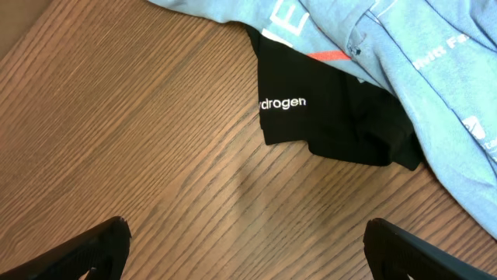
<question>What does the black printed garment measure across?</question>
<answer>About 7.0 cm, judging by the image.</answer>
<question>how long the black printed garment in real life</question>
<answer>About 14.9 cm.</answer>
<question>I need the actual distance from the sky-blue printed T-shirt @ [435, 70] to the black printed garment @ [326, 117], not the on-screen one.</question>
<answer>8.5 cm or so.</answer>
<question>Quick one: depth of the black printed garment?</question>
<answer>I'd say 21.5 cm.</answer>
